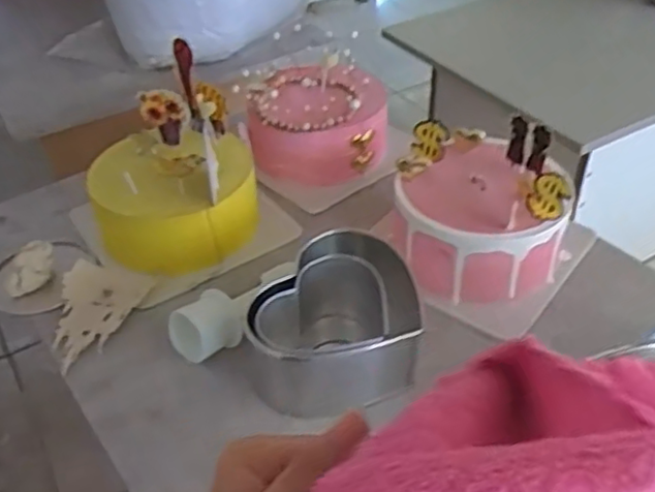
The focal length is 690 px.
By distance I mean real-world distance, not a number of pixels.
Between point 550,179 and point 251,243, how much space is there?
1.045 feet

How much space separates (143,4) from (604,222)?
2.950 ft

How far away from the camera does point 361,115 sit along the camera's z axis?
841 millimetres

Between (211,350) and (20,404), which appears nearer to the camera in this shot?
(211,350)

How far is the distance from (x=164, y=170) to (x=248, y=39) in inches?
18.36

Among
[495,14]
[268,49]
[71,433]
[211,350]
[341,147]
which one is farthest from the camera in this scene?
[495,14]

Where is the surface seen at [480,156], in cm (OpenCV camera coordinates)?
(16.4, -9.6, 73.6)

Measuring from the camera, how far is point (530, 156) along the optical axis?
0.704 metres

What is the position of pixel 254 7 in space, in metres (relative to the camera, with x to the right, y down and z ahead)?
(-0.121, -0.395, 1.138)

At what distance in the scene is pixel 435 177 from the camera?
717 mm

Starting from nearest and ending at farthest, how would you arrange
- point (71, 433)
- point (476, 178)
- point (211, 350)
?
1. point (211, 350)
2. point (476, 178)
3. point (71, 433)

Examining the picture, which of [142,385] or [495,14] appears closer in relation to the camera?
[142,385]

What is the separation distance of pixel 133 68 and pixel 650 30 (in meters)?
1.072

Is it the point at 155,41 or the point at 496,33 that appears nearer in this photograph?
the point at 155,41

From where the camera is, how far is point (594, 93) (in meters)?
1.572

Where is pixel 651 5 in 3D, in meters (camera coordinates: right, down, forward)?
(0.671, -0.498, 1.423)

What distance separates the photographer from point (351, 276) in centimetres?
64.5

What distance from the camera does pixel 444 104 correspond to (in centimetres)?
133.7

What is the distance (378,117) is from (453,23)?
2.194 feet

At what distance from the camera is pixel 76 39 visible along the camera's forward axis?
117.7cm

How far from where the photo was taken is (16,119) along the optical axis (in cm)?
111.4

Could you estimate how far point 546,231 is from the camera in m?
0.656

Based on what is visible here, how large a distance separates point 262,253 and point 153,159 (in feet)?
0.523
